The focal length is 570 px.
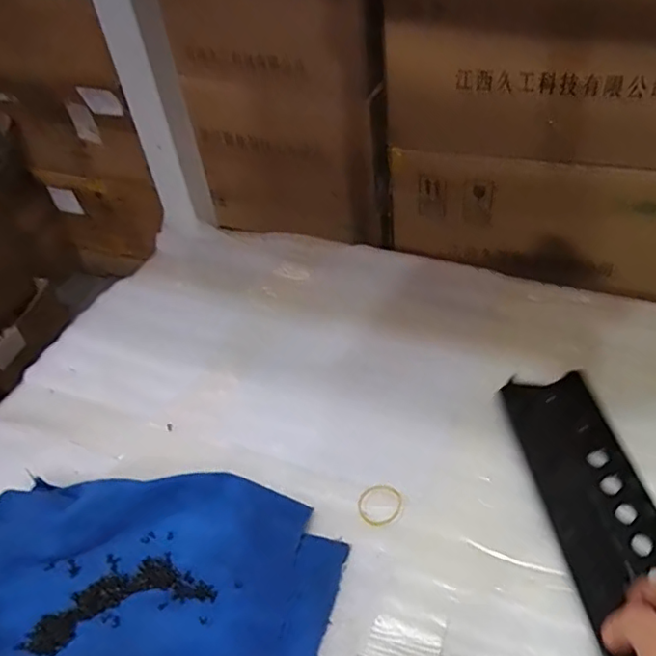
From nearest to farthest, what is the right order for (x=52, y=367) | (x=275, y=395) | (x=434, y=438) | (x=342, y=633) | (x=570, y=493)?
1. (x=342, y=633)
2. (x=570, y=493)
3. (x=434, y=438)
4. (x=275, y=395)
5. (x=52, y=367)

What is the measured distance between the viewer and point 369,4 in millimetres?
1052

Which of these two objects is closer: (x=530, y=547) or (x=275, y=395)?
(x=530, y=547)

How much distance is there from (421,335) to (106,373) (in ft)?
0.912

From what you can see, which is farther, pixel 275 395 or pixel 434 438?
pixel 275 395

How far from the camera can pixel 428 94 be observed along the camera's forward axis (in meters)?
0.939

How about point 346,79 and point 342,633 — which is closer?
point 342,633

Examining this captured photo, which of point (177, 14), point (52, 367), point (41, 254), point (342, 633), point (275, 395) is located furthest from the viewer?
point (41, 254)

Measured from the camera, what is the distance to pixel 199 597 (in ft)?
1.171

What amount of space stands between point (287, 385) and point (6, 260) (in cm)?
126.8

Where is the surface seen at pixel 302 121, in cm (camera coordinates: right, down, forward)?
(-5.5, -46.4, 130.1)

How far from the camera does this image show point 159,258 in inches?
25.14

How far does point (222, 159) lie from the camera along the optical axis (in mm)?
1447

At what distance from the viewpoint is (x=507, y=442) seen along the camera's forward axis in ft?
1.358

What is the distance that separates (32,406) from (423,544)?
345 mm

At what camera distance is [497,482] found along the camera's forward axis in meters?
0.395

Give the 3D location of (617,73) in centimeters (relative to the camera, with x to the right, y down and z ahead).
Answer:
(42.6, -37.4, 81.7)

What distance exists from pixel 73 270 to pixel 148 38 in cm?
134.5

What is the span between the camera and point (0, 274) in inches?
57.61

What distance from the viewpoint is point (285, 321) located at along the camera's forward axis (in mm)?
535

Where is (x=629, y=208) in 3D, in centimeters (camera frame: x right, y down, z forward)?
(51.4, -20.3, 94.1)

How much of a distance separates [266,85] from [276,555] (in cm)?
111.5

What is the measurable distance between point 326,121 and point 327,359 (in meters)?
0.935
